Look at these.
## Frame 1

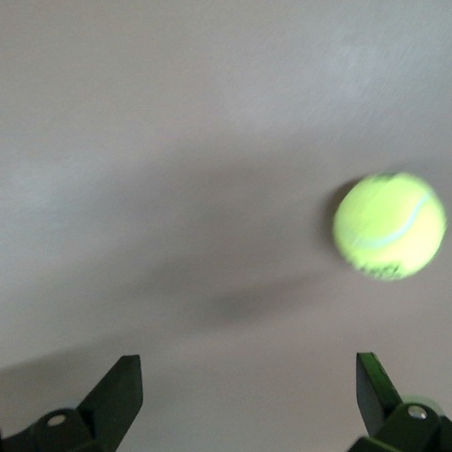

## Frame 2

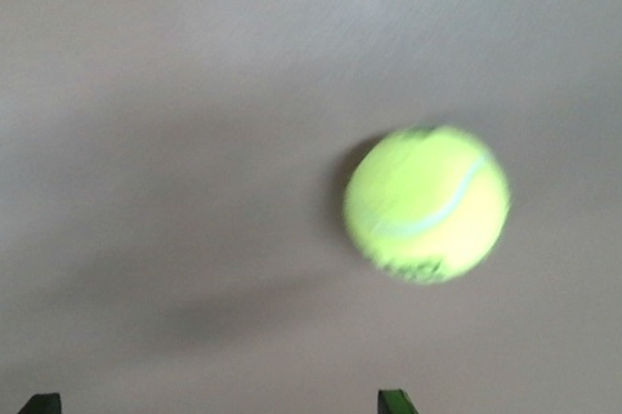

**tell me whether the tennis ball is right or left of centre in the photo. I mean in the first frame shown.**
Right

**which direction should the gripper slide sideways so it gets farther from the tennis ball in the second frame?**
Left

